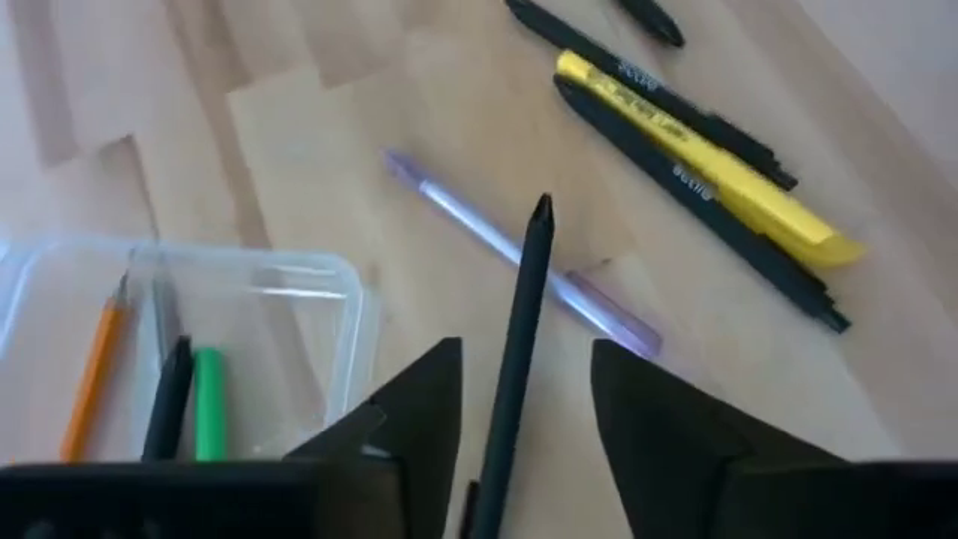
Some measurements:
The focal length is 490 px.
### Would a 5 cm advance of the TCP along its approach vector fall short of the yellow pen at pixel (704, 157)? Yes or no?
Yes.

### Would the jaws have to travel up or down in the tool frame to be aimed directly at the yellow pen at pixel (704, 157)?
Up.

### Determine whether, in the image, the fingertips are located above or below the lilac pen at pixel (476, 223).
Below.

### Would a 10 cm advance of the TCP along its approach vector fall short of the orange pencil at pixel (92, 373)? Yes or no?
No.

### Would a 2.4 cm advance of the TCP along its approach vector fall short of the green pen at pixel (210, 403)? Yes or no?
Yes.

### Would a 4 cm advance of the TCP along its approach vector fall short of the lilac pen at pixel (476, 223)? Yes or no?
Yes.

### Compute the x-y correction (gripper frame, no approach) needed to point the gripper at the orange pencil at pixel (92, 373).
Left: 163 mm, down: 44 mm.

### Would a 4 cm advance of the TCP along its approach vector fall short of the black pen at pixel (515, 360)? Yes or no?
Yes.

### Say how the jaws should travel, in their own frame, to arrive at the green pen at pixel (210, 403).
Left: 111 mm, down: 50 mm, forward: 54 mm.

